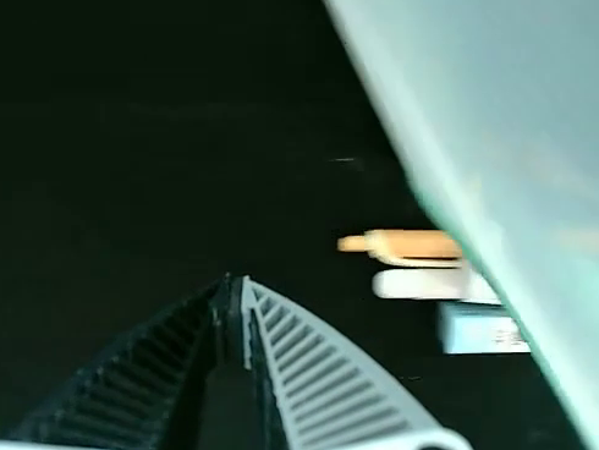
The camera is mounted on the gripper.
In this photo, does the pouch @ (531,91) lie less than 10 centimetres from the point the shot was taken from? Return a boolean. false
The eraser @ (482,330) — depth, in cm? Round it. 23 centimetres, roughly.
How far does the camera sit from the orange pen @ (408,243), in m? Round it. The camera is 0.22 metres from the orange pen @ (408,243).
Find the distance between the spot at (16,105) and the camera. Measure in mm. Looks like 206 millimetres.
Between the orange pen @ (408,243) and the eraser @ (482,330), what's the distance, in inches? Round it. About 2 inches apart.
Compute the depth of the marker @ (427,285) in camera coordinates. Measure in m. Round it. Maybe 0.23 metres.
